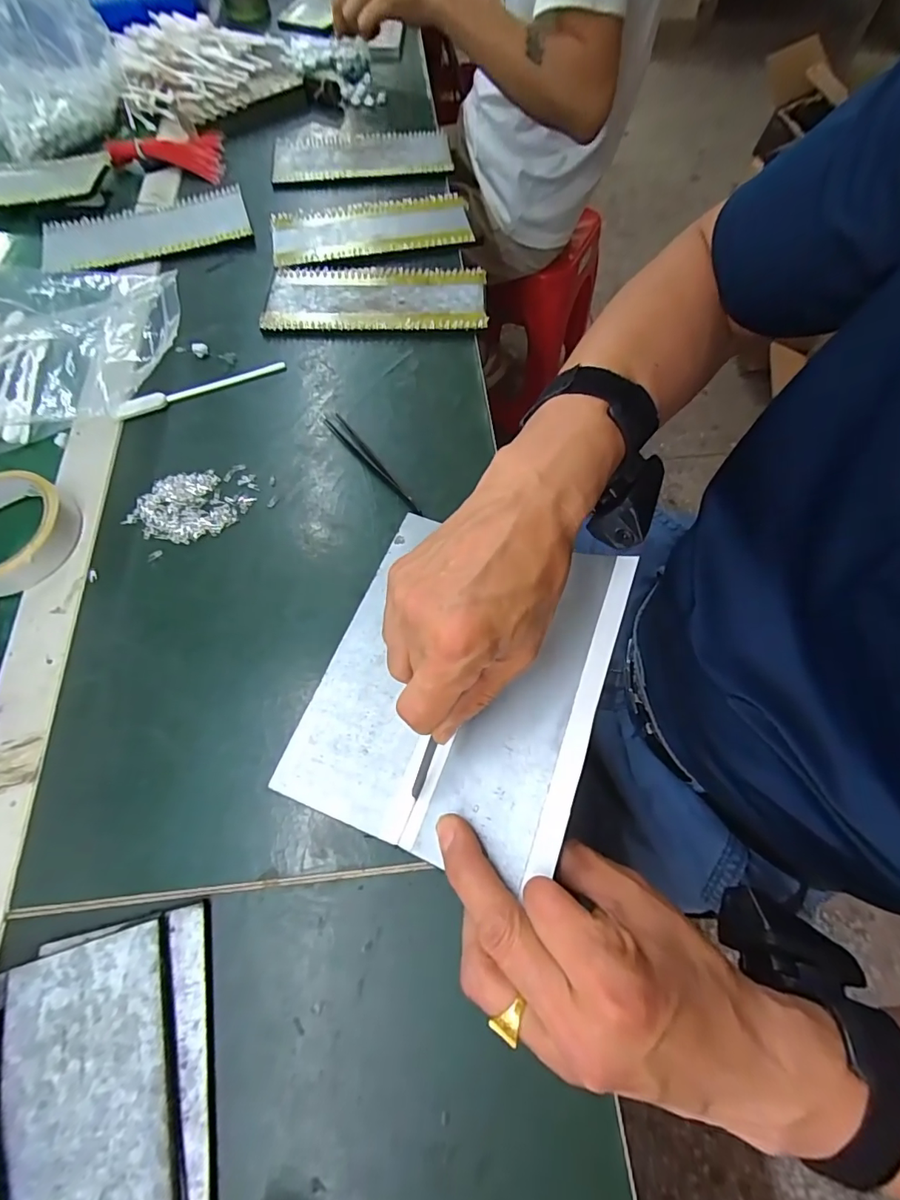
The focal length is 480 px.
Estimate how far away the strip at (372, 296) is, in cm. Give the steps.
Edge pixels: (266, 299), (485, 299)
Real size parallel to the image plane ≈ 20.3 cm
Size in the image = 485 − 266 = 219 px
Depth = focal length × real size / size in the image = 480 × 20.3 / 219 = 44.5 cm
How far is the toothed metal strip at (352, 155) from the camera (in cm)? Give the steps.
Edge pixels: (272, 163), (451, 150)
Real size parallel to the image plane ≈ 20.2 cm
Size in the image = √((451 − 272)² + (163 − 150)²) = 179 px
Depth = focal length × real size / size in the image = 480 × 20.2 / 179 = 54.2 cm
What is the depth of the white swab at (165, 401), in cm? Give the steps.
Edge pixels: (116, 413), (286, 365)
Real size parallel to the image plane ≈ 14.7 cm
Size in the image = √((286 − 116)² + (413 − 365)²) = 177 px
Depth = focal length × real size / size in the image = 480 × 14.7 / 177 = 39.9 cm
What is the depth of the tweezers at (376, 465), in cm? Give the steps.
Edge pixels: (328, 415), (418, 515)
Real size parallel to the image plane ≈ 10.3 cm
Size in the image = √((418 − 328)² + (515 − 415)²) = 135 px
Depth = focal length × real size / size in the image = 480 × 10.3 / 135 = 36.6 cm
